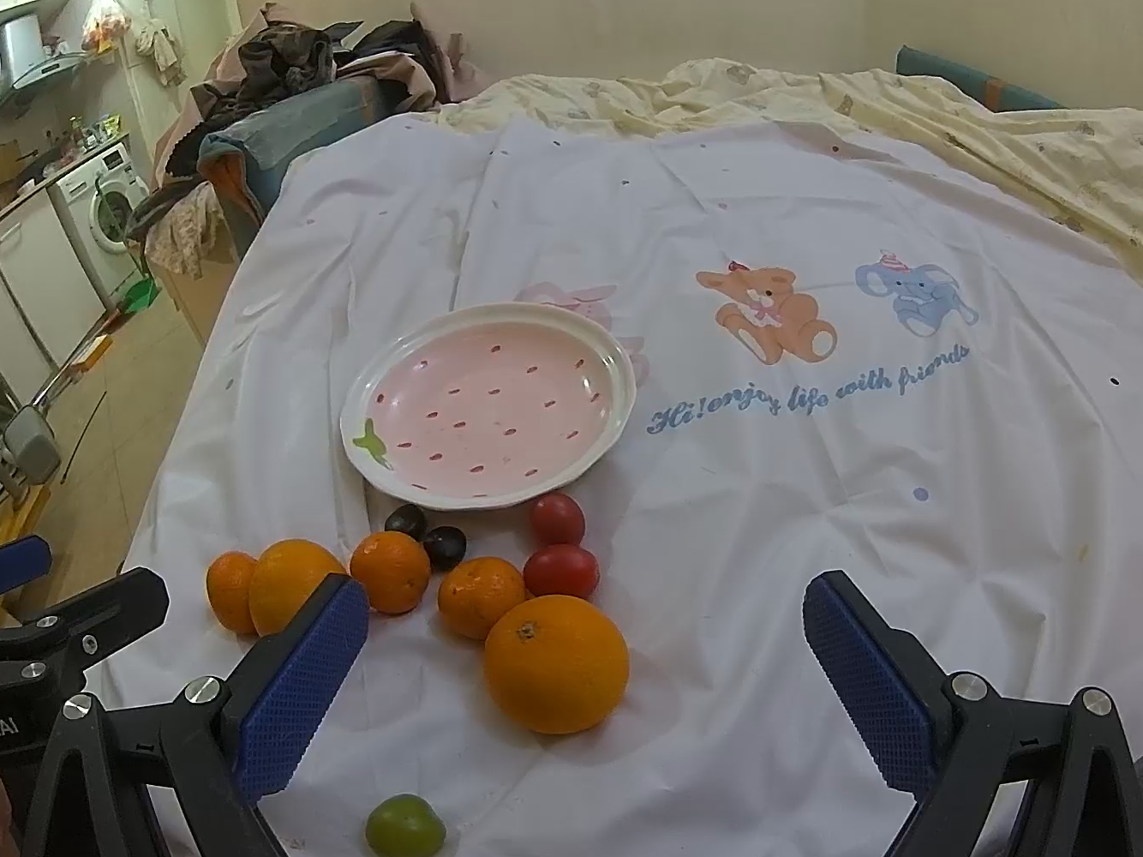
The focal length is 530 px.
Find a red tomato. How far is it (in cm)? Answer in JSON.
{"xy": [558, 570], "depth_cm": 25.5}
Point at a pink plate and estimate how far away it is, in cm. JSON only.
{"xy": [491, 404], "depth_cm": 37.3}
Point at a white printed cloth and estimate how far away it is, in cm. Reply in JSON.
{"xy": [900, 380], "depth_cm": 33.9}
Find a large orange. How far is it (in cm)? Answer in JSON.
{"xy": [553, 656], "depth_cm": 19.5}
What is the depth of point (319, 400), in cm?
36.5
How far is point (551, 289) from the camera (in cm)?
46.3
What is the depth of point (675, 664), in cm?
22.1
